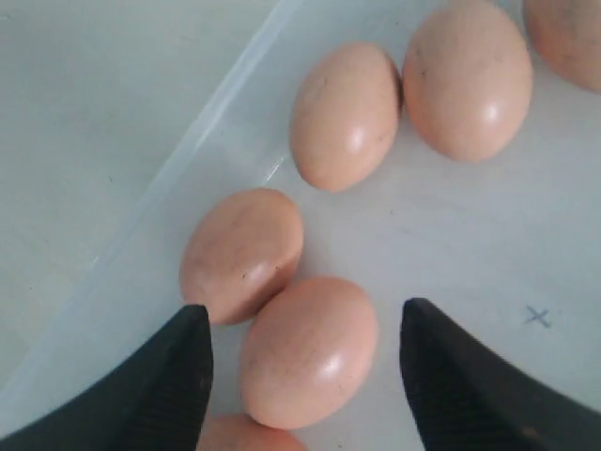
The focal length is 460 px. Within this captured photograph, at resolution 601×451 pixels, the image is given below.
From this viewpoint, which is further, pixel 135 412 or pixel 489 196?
pixel 489 196

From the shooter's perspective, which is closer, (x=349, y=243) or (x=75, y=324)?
(x=349, y=243)

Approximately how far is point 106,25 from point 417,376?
9.91 inches

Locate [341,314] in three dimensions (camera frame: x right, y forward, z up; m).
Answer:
(0.014, 0.155, -0.036)

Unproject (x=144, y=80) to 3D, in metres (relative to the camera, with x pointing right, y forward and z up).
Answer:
(-0.083, 0.248, 0.068)

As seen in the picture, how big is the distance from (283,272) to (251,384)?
0.132ft

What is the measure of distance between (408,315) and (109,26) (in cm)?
24.0

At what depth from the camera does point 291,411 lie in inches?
5.97

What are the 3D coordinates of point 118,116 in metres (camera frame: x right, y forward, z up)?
(-0.097, 0.249, 0.048)

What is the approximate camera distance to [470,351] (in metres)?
0.089

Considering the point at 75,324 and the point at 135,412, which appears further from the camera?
the point at 75,324

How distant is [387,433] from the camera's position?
0.180 m

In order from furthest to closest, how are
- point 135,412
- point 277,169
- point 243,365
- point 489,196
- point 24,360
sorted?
point 24,360, point 277,169, point 489,196, point 243,365, point 135,412

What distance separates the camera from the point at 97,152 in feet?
0.820

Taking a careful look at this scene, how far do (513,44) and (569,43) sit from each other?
0.018 meters

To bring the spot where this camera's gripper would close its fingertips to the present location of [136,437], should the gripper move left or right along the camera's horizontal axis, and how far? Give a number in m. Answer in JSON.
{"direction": "left", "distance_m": 0.025}

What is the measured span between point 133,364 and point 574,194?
163mm

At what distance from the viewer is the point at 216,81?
0.234 meters

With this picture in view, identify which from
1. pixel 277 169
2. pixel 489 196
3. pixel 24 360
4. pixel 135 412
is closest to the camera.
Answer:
pixel 135 412

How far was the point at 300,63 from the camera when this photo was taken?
0.723 feet

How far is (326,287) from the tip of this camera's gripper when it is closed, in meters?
0.044

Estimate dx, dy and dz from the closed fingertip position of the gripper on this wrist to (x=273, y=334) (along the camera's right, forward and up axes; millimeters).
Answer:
(-10, 36, -9)

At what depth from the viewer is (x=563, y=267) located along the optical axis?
0.171 m

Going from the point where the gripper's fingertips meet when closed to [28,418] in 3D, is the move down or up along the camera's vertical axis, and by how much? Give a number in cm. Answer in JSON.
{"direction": "down", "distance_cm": 7.3}

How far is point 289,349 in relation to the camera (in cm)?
15.2

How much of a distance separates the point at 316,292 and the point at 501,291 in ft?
0.237

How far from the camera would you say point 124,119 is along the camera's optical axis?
0.248m
